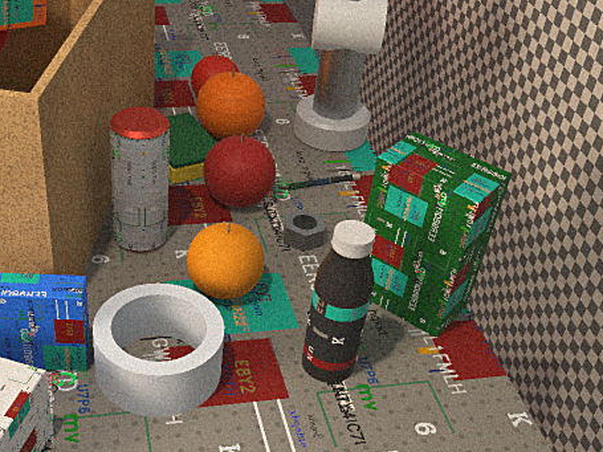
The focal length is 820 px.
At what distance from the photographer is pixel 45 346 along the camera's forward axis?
2.091 ft

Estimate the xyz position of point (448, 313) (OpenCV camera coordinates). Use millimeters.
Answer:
(129, 77, 739)

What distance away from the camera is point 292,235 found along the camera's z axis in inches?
32.04

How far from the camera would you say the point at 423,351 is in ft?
2.385

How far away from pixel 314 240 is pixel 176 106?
1.009 feet

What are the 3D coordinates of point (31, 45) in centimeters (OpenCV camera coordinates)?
(-32.2, -21.6, 96.9)

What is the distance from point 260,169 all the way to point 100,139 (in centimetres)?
16.3

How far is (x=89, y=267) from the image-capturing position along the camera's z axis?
2.498 feet

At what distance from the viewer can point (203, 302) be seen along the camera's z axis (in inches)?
26.43

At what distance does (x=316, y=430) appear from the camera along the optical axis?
2.105 ft

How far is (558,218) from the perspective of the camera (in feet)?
3.484

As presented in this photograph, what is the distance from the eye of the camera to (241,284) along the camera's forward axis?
718mm
